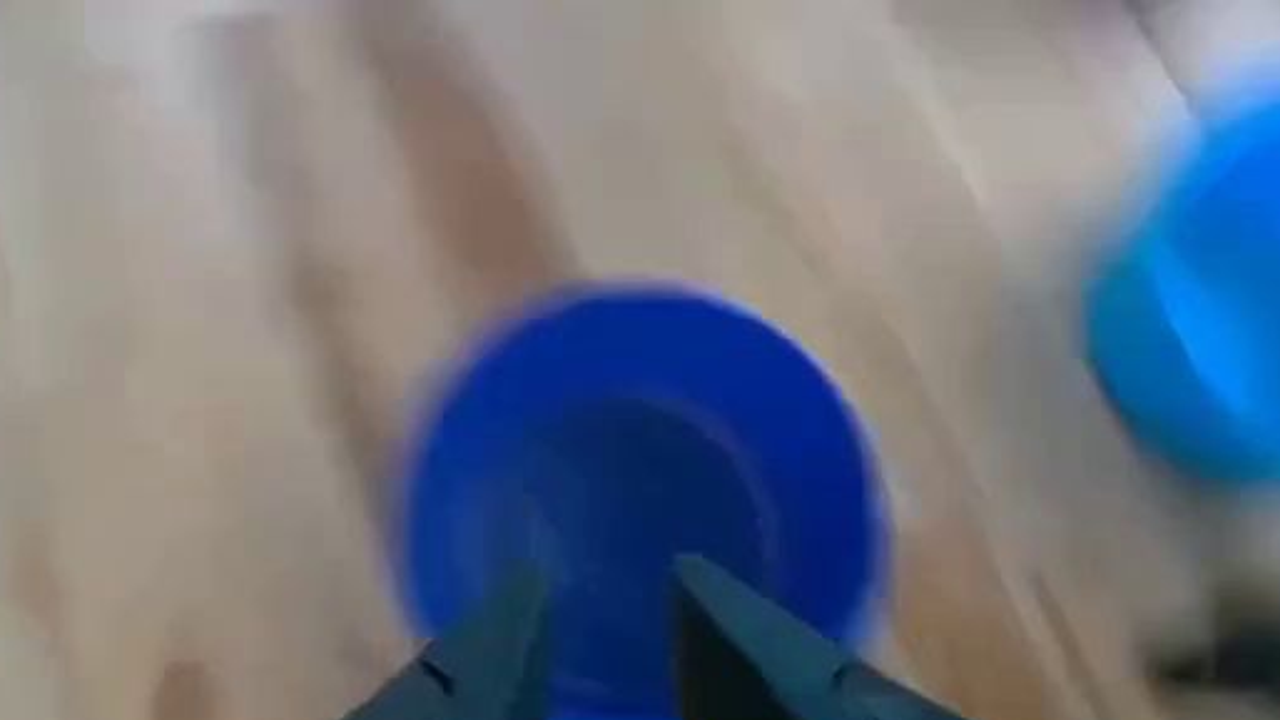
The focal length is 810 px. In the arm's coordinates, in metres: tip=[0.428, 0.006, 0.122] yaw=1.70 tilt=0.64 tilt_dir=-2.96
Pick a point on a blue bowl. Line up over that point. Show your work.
Blue bowl: at (641, 434)
Going straight down, the gripper lands at: (593, 638)
Gap right in the picture: about 0.014 m
Gap up in the picture: about 0.057 m
Picture right, in the arm's axes = (cos(yaw), sin(yaw)) = (cos(1.70), sin(1.70)) = (-0.129, 0.992)
Picture up, in the arm's axes = (-sin(yaw), cos(yaw)) = (-0.992, -0.129)
Move = gap right * picture right + gap up * picture up = 0.014 * (-0.129, 0.992) + 0.057 * (-0.992, -0.129) = (-0.058, 0.007) m
Goal = tip + move = (0.428, 0.006) + (-0.058, 0.007) = (0.370, 0.013) m
Length of the move = sqrt((-0.058)^2 + 0.007^2) = 0.058 m
Lined up before the move (within 0.02 m)? 0.058 >= 0.02, so no
